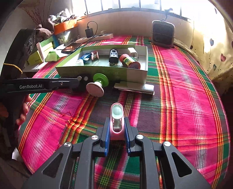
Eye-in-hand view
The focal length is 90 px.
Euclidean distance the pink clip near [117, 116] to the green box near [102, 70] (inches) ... 4
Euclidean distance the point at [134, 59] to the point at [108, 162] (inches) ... 8
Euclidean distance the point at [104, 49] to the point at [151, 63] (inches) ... 6
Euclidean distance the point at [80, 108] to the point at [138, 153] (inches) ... 5
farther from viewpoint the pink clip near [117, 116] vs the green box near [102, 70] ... green box
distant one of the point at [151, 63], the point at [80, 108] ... point at [151, 63]
